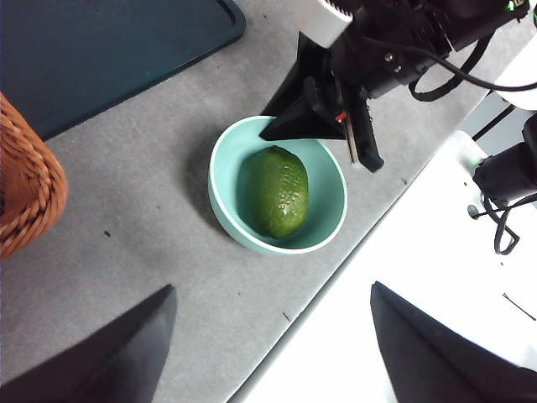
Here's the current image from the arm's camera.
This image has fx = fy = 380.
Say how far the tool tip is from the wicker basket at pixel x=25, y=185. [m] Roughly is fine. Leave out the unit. 0.19
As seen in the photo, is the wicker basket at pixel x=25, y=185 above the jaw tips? yes
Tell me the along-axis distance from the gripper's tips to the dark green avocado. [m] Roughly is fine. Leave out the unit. 0.19
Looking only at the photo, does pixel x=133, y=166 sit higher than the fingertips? yes
